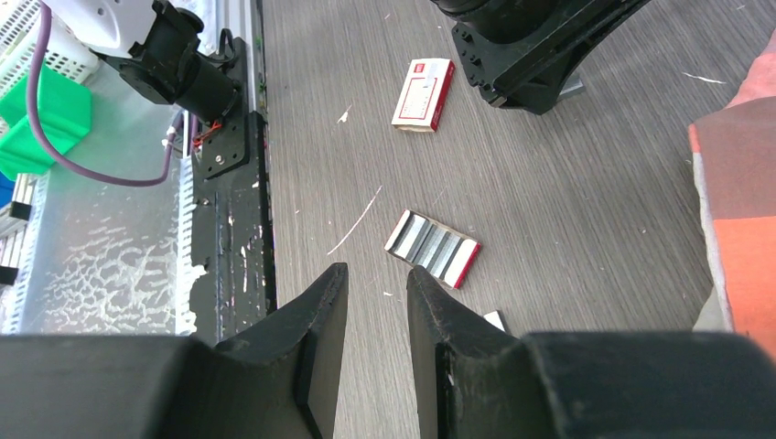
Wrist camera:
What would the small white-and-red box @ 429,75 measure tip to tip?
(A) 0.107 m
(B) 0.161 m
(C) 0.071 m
C
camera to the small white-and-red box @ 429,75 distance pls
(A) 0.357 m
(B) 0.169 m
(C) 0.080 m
A
